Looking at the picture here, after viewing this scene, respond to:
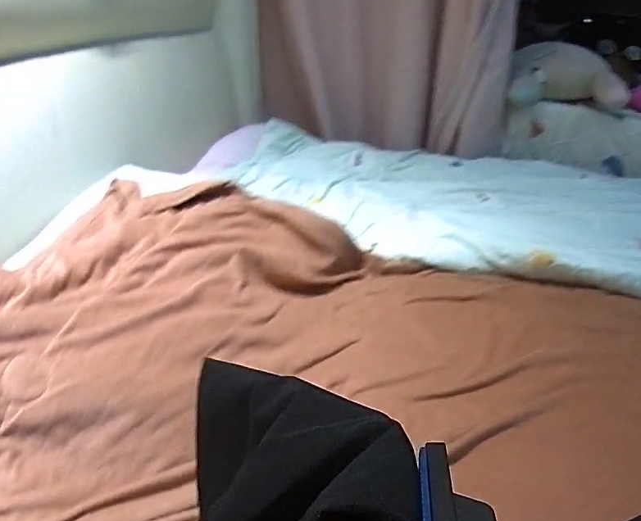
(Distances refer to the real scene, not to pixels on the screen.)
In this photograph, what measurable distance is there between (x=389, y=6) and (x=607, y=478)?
1.205 meters

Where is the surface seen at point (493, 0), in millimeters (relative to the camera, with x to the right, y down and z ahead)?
(401, -672, 1100)

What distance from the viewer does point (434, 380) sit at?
560 millimetres

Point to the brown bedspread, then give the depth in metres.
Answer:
[488,364], 0.579 metres

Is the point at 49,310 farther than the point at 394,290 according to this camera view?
No

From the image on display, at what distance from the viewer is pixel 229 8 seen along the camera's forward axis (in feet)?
4.115

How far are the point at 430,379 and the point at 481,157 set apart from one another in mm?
916

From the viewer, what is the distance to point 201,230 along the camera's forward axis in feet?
2.255

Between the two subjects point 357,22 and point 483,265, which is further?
point 357,22

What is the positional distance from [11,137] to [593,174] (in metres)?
1.245

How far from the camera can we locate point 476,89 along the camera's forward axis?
1.213 m

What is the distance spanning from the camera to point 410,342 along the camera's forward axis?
0.626 metres

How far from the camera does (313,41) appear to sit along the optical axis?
51.37 inches

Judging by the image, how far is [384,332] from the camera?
64.9 cm

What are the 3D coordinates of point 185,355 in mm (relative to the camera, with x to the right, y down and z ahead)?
(-144, 97, 512)

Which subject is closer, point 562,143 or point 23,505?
point 23,505

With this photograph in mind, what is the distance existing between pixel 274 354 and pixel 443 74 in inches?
37.70

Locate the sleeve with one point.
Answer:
(291, 463)

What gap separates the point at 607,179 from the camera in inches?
41.96
